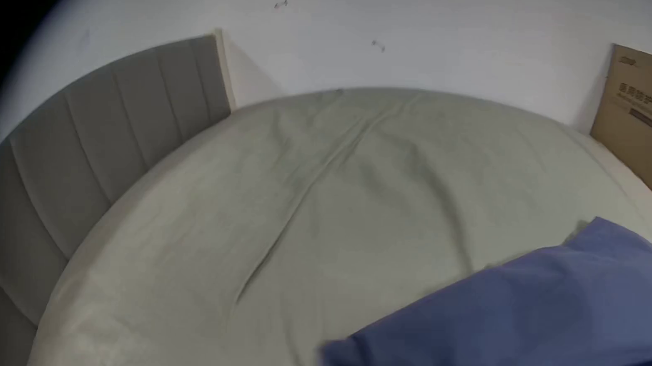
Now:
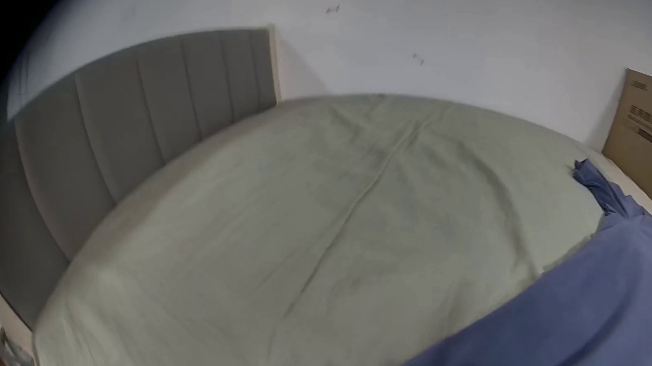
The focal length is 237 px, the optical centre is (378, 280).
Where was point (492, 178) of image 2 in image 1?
[451, 200]
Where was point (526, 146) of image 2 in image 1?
[503, 138]
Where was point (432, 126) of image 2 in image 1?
[383, 126]
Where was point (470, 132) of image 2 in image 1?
[432, 127]
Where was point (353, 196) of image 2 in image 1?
[241, 270]
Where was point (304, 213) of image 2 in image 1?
[186, 304]
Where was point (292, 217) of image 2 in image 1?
[174, 312]
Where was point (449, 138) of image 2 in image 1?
[401, 141]
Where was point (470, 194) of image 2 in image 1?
[408, 242]
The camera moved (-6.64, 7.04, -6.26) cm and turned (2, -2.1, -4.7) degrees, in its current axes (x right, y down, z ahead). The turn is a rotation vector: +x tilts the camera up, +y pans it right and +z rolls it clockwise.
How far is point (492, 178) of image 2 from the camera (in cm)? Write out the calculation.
Match in image 1: (451, 200)
Lens distortion: too large to triangulate
Depth by eye ≈ 25.5 cm
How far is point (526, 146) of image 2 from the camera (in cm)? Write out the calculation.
Match in image 1: (503, 138)
Lens distortion: too large to triangulate
Depth by eye ≈ 38.7 cm
